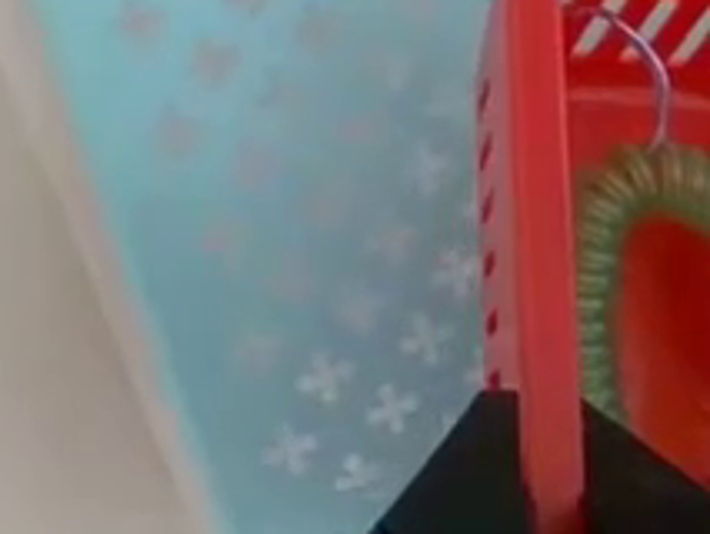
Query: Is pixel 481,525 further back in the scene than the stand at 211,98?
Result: no
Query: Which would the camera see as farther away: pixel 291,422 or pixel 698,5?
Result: pixel 291,422
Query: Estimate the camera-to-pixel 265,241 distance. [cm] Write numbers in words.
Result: twenty-nine centimetres
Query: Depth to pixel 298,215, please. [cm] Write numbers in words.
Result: twenty-nine centimetres
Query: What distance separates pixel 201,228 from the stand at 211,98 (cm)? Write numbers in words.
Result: three centimetres
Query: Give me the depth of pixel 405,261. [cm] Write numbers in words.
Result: thirty centimetres
